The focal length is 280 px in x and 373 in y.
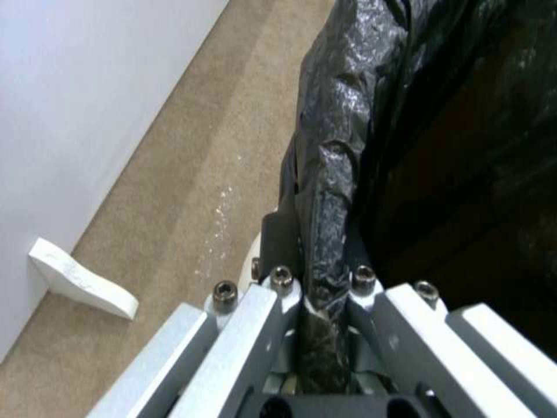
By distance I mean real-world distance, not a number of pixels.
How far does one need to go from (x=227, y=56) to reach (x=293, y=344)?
34.39 inches

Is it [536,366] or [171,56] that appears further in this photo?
[171,56]

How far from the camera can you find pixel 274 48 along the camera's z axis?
947 mm

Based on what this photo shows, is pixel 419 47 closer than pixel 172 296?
Yes

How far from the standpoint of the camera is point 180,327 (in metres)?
0.08

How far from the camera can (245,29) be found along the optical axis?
0.95m

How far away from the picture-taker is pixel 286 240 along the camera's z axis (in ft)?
0.37

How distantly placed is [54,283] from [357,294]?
52.8 cm

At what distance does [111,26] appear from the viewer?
17.58 inches

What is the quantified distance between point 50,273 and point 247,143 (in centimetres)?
45.2

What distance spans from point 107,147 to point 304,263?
1.765ft

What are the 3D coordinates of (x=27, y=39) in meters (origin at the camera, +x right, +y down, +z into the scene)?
(-0.287, -0.145, 0.322)

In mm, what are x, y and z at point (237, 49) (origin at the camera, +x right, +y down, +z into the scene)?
(-129, -375, 893)

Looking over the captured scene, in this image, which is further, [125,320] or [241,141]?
[241,141]

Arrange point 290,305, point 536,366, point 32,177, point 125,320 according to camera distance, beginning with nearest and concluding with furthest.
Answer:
point 536,366
point 290,305
point 32,177
point 125,320

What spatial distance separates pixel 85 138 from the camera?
0.46 metres

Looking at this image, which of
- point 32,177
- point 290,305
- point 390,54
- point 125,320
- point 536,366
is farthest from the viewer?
point 125,320

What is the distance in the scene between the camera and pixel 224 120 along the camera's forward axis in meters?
0.75

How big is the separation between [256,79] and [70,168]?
0.54m

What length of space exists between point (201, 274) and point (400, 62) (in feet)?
1.63

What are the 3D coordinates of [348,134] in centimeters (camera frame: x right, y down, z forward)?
(2.7, -2.1, 10.8)

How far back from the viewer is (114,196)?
0.58m

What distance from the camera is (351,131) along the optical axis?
10.9 cm
